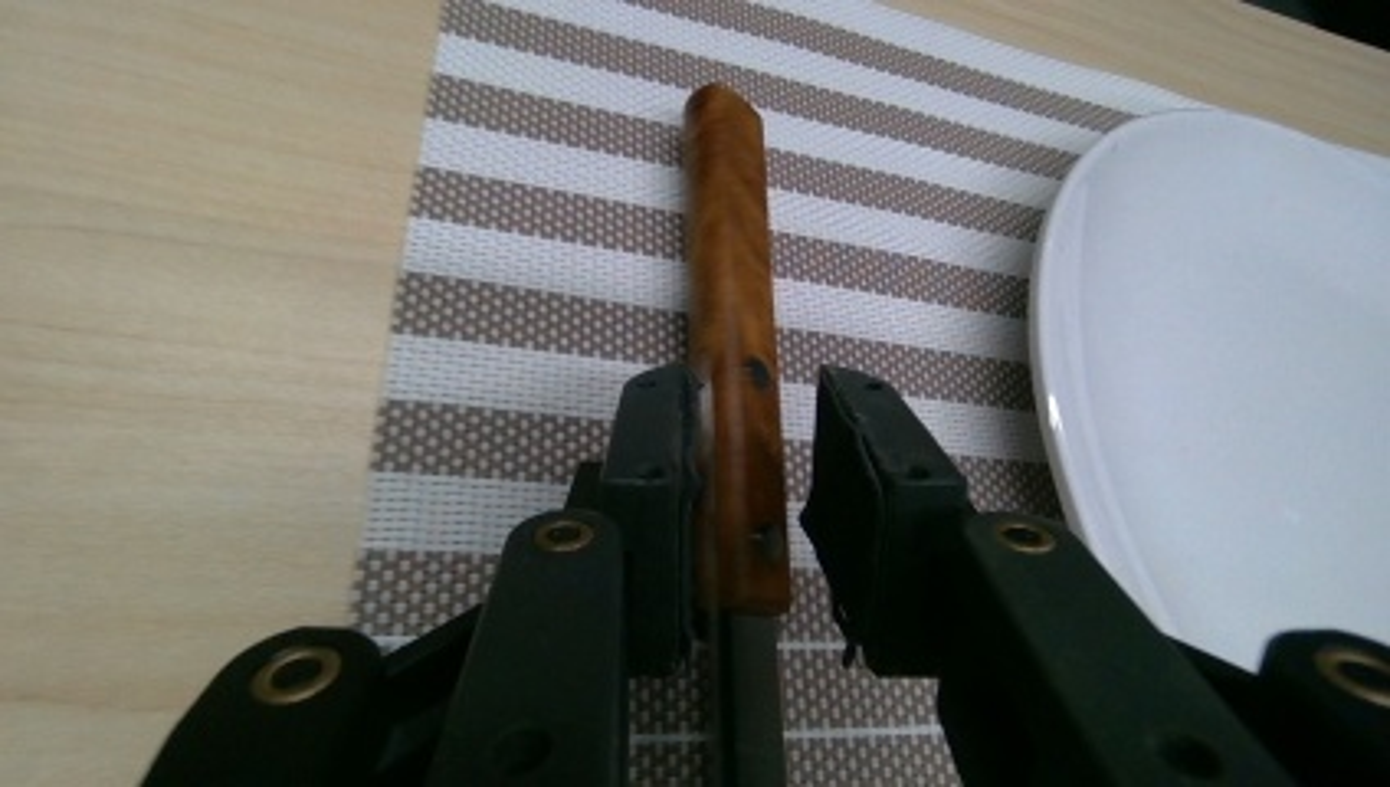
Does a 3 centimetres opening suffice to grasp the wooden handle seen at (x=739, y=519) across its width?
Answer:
yes
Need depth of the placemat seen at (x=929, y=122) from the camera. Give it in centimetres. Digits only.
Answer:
17.6
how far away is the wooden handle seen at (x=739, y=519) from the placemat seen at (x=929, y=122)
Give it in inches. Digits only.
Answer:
5.1
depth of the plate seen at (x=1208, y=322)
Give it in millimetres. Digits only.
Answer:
168
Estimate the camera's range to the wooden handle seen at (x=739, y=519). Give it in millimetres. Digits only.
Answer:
90
